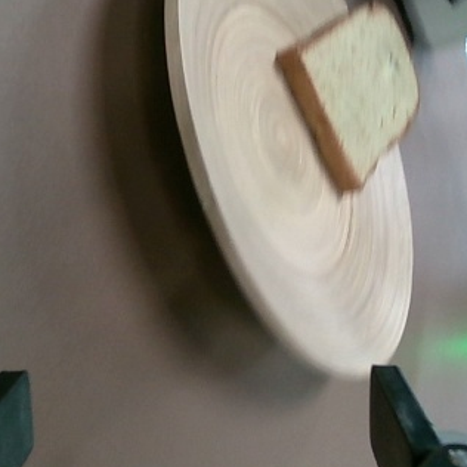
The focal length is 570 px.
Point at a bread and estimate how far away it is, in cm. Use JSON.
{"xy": [348, 74], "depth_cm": 43.0}
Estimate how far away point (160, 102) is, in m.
0.295
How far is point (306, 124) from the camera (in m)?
0.413
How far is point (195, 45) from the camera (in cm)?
27.7
